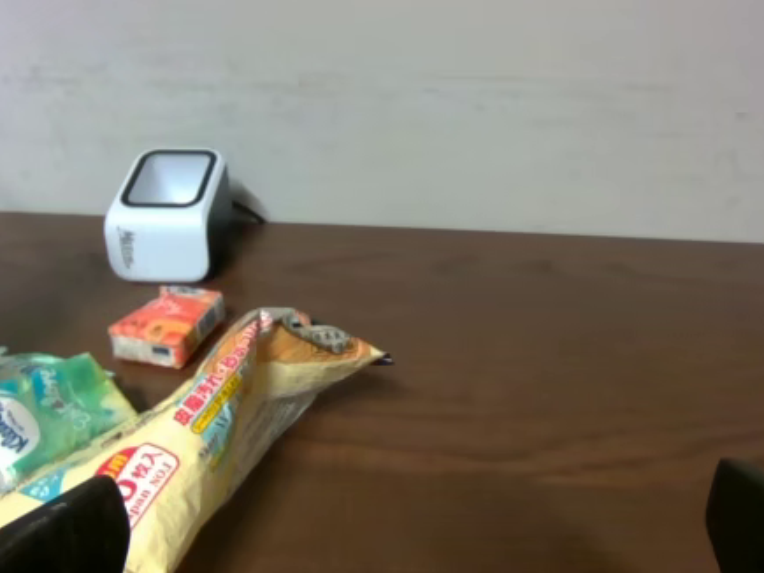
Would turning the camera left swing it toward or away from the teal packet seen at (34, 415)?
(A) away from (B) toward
B

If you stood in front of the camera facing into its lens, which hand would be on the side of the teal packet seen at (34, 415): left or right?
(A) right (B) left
A

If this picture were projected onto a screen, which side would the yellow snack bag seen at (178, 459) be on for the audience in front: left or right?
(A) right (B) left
B

